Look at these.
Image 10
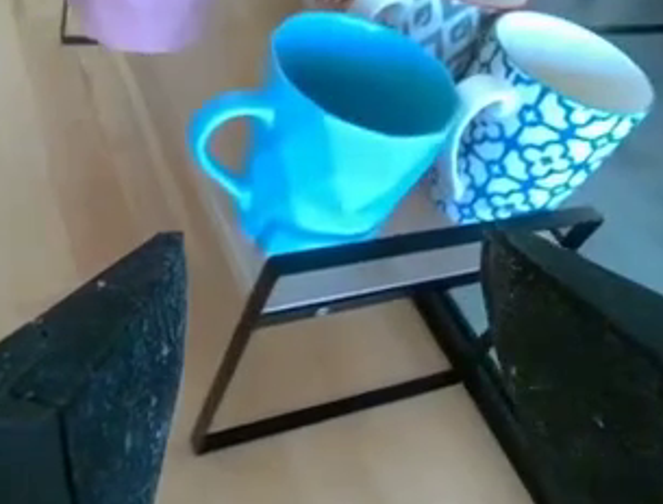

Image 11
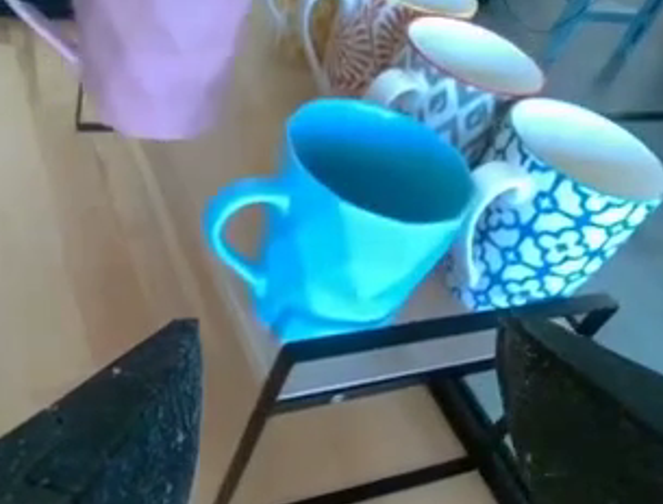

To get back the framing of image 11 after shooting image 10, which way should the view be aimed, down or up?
up
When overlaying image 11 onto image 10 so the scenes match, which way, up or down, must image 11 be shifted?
up
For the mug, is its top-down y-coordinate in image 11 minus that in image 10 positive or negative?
positive
